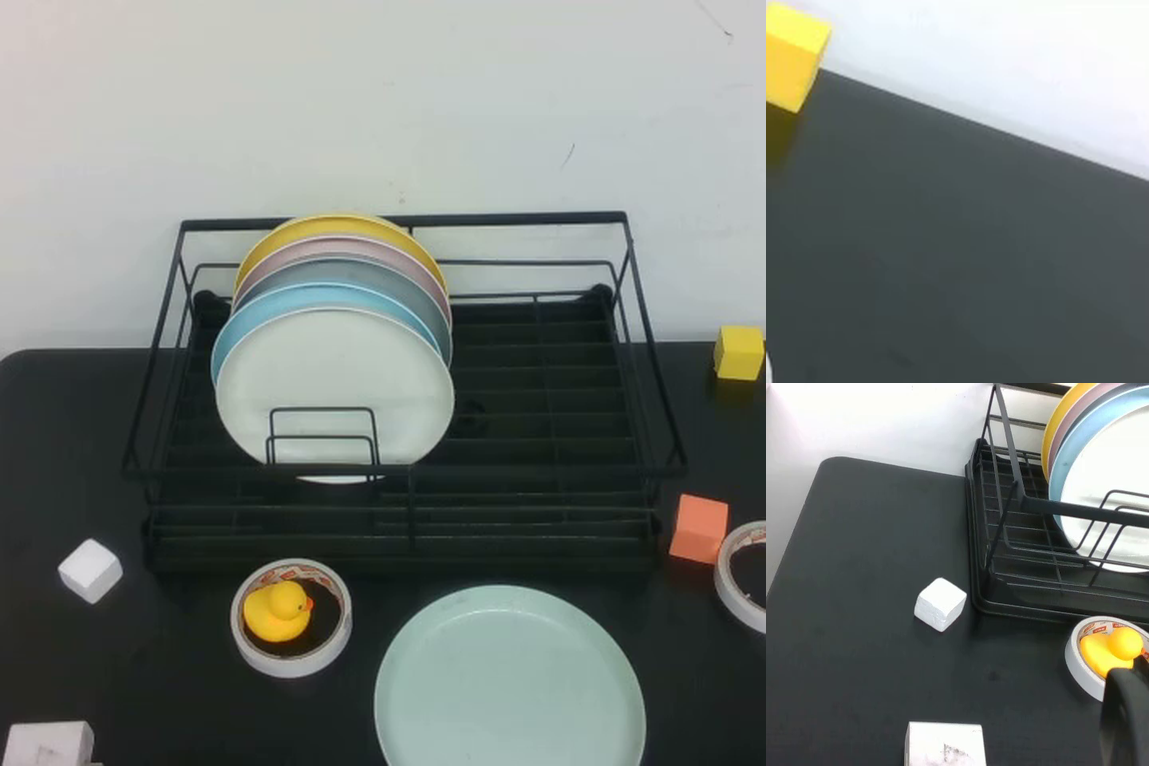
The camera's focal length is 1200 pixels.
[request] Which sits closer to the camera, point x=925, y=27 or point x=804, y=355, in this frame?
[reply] point x=804, y=355
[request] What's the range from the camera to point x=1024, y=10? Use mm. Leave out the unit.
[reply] 676
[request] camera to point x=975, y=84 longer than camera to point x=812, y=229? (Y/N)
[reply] Y
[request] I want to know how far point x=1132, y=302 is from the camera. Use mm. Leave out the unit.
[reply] 605
